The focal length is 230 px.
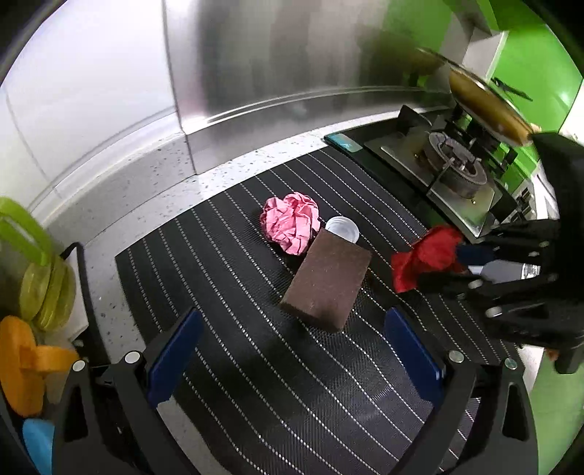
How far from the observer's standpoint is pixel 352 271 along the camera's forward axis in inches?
6.66

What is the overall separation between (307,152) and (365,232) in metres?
0.137

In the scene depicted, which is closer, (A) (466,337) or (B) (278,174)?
(A) (466,337)

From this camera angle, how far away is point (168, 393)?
0.206 feet

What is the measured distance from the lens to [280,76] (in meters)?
0.213

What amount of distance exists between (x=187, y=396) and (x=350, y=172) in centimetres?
29.2

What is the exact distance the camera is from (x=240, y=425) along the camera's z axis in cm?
12.4

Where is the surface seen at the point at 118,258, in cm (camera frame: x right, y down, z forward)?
(-18.0, 1.1, 17.7)

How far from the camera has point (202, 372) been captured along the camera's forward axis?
141 millimetres

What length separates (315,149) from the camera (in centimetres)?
28.5

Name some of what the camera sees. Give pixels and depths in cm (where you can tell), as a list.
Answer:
- white cap [343, 228]: 20.4 cm
- pan [485, 102]
- brown sponge block [329, 278]: 16.4 cm
- gas stove [453, 168]
- crumpled pink paper ball [290, 223]: 18.7 cm

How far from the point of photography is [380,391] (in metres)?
0.144

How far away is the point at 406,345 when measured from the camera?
8.4 cm

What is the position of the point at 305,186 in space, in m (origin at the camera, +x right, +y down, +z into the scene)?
(0.012, -0.068, 0.245)

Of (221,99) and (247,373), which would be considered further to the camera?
(221,99)

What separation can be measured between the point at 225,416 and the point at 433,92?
803 mm

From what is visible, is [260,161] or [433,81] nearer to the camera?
[260,161]

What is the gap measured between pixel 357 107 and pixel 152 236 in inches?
14.53
